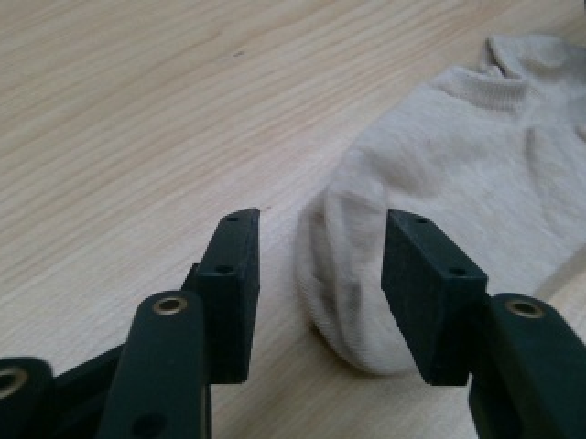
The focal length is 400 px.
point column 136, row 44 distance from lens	20 centimeters.
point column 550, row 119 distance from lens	18 centimeters.
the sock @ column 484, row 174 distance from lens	16 centimeters.
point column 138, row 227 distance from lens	15 centimeters.
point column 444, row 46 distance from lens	21 centimeters.
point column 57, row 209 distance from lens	15 centimeters.
